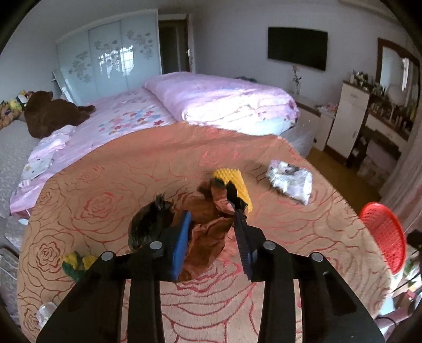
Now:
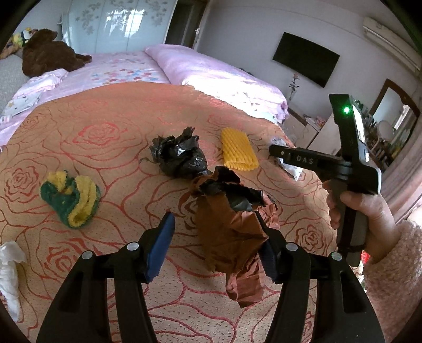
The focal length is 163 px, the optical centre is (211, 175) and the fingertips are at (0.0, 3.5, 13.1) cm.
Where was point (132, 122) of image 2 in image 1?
[126, 187]
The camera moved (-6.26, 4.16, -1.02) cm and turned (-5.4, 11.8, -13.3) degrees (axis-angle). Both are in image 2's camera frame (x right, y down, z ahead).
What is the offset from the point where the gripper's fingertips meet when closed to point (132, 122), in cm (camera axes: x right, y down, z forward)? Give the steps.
In image 1: (126, 187)
Lens distortion: large, but it has little effect on this depth
With the camera's turn undone = (126, 187) rotated by (5.4, -11.8, 13.3) degrees = (79, 145)
Parallax in x = 79 - 132 = -53 px
Pixels from centre = 79 - 211 = -132 px
Depth = (focal length * move right - pixels from centre * move ahead) / parallax = (163 * (-6.26) - (-132) * (-1.02)) / (-53) = (-1020.38 - 134.64) / (-53) = -1155.02 / (-53) = 21.8 cm
Right of the camera: about -12.0 cm
Down from the camera: about -8.2 cm
Offset = (right, down, depth) - fingertips = (-12.0, -8.2, 21.8) - (0.0, 3.5, 13.1) = (-12.0, -11.7, 8.7) cm
Between the fingers? no
